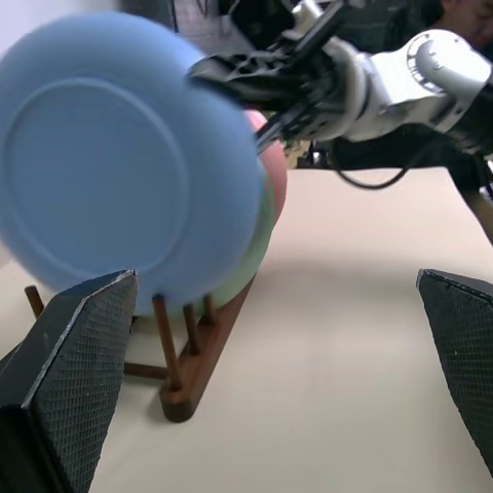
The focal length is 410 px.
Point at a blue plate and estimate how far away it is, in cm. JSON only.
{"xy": [113, 164], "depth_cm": 20.9}
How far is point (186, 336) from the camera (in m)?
0.339
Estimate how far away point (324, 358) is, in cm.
30.6
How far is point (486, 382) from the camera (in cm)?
7.3
